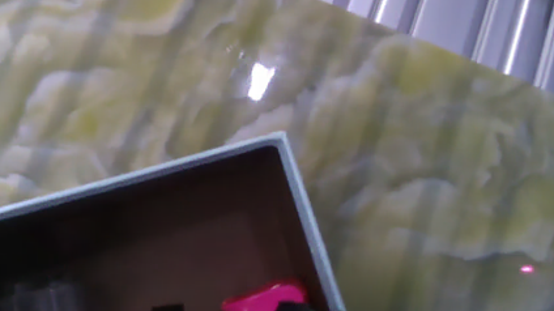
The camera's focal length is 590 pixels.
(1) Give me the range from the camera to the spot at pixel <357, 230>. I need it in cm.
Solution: 31.6 cm, roughly.
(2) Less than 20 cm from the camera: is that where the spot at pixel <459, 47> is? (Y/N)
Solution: N
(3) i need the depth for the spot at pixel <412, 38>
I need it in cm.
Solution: Its depth is about 34.3 cm.
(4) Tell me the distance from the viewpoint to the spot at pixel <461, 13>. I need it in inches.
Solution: Approximately 13.8 in.
